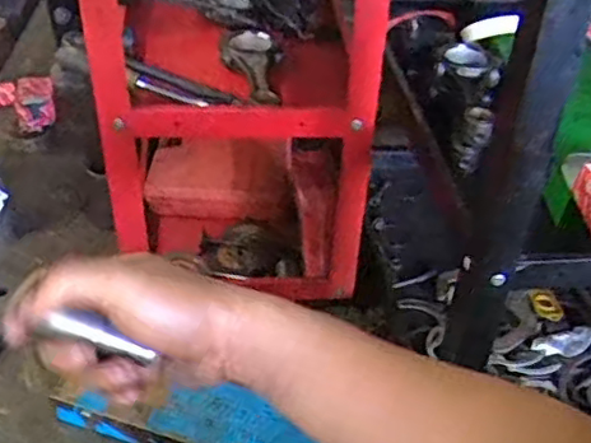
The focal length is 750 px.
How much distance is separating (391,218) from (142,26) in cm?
52.4

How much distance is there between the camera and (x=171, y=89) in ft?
3.17

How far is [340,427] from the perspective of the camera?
1.311ft

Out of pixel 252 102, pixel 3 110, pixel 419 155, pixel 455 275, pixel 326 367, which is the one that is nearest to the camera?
pixel 326 367

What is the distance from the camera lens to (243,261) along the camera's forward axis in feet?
3.91

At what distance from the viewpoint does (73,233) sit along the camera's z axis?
128.3 cm

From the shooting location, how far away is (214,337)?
1.309ft

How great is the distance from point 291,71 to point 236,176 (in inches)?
10.13

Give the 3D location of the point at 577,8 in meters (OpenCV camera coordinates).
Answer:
(0.223, -0.169, 0.584)

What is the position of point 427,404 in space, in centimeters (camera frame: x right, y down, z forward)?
(6.9, 9.6, 39.2)

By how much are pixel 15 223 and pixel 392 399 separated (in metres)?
1.00

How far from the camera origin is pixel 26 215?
1.26 meters

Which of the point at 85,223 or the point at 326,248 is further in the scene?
the point at 85,223

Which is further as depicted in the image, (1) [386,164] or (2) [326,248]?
(1) [386,164]

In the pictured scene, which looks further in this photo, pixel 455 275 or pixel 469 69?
pixel 455 275

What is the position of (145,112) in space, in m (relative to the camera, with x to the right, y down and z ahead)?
(-0.183, -0.133, 0.930)

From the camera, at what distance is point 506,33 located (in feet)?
3.77

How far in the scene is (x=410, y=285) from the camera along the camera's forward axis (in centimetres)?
119.0

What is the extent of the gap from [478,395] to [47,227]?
3.306 ft

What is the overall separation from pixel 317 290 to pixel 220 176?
27.1 centimetres

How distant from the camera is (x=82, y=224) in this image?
1.30 meters

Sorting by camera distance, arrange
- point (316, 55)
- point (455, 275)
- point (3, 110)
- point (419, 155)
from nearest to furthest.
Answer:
point (316, 55), point (455, 275), point (419, 155), point (3, 110)

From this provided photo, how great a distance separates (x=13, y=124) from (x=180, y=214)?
19.16 inches
